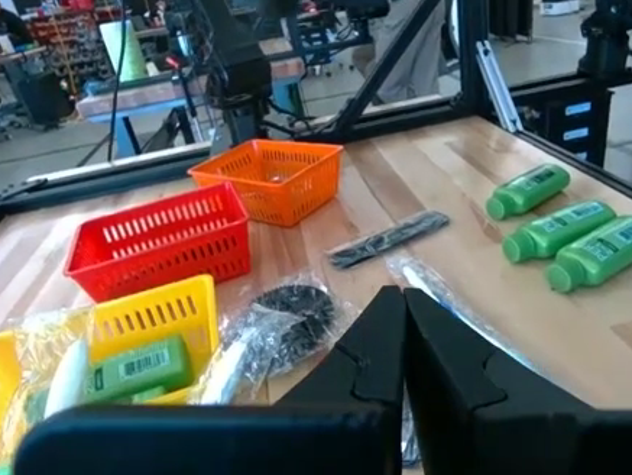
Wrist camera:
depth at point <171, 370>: 34 cm.
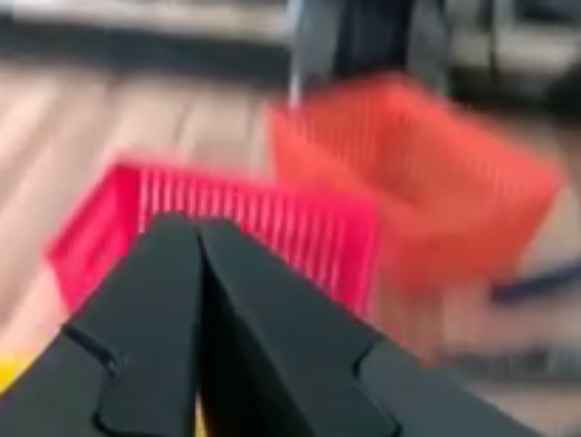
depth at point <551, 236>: 62 cm.
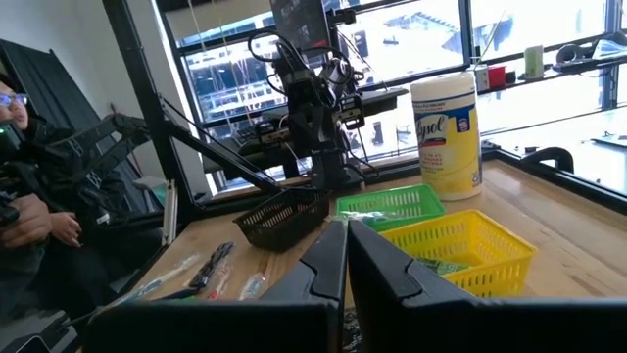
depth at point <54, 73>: 243 cm.
